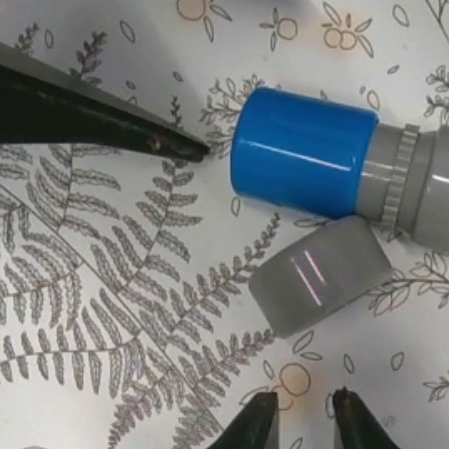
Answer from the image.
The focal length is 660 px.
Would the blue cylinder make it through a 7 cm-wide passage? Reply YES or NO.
YES

